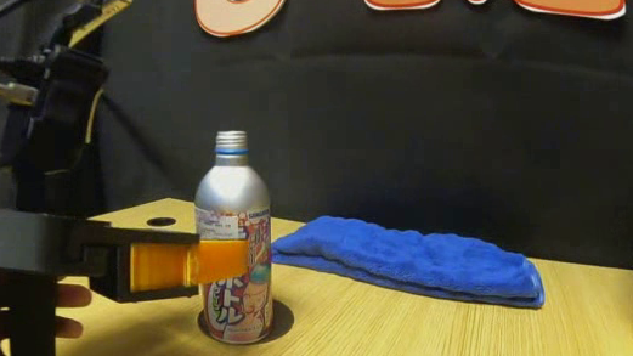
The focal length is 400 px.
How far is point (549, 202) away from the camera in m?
0.459

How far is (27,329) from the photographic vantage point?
14.3cm

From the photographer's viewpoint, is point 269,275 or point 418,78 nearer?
point 269,275

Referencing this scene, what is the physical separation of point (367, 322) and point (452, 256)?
0.578 feet

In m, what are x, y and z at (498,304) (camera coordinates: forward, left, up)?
(0.372, -0.201, -0.155)

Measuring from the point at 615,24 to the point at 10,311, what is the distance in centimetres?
63.6

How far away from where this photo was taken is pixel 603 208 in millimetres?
415

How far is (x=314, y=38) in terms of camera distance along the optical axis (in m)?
0.611

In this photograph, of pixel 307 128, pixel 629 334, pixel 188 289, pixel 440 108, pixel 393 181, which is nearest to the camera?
pixel 188 289

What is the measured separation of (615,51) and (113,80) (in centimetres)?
108.4

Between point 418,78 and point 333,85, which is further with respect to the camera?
point 333,85

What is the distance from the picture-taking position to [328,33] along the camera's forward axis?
593 millimetres

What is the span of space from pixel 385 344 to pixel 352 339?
3.0cm

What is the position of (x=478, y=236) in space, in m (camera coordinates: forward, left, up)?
(0.532, -0.239, -0.095)

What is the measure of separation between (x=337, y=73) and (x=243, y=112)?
8.60 inches

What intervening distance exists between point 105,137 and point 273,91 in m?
0.547

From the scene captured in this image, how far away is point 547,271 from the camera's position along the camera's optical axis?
0.450 m

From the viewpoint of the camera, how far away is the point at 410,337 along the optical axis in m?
0.318

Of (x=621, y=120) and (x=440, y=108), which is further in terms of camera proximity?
(x=440, y=108)

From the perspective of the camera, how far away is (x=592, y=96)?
0.390 m

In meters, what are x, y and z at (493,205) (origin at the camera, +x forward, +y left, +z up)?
(0.507, -0.251, -0.042)

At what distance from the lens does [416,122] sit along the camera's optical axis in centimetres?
54.6

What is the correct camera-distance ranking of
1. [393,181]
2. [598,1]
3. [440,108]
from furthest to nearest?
[393,181]
[440,108]
[598,1]
